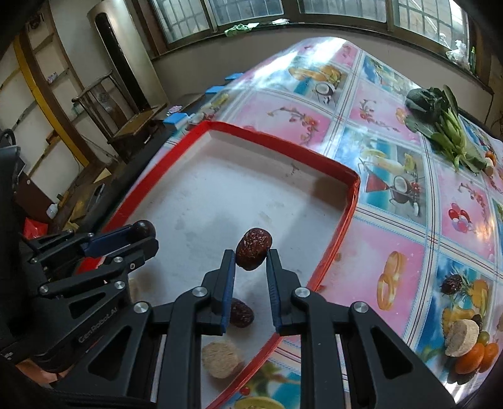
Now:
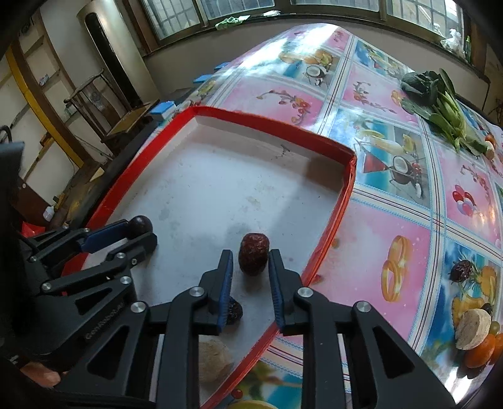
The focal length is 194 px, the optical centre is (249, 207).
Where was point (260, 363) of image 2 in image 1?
[267, 363]
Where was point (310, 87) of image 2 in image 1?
[318, 105]
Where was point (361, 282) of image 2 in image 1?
[358, 292]
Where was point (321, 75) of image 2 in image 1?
[330, 93]
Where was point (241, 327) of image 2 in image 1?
[253, 330]
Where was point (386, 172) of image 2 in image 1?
[386, 192]
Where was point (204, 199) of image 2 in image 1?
[219, 212]
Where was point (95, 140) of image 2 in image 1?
[101, 141]
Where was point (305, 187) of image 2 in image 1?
[312, 205]
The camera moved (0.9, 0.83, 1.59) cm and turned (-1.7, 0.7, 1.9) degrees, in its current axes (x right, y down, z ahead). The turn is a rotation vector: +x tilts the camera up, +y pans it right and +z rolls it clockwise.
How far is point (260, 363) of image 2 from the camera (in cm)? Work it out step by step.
Match in image 1: (267, 363)
Lens distortion: too large to triangulate
Depth by eye ≈ 10.1 cm
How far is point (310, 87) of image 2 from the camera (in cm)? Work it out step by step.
Match in image 1: (318, 105)
Lens distortion: too large to triangulate
Depth by eye ≈ 23.0 cm
